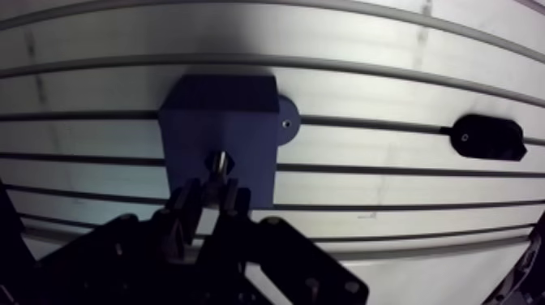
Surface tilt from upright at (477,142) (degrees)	72
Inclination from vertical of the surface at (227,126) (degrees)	84
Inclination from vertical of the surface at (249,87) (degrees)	1
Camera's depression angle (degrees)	58
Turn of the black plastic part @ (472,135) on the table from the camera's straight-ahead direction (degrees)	89
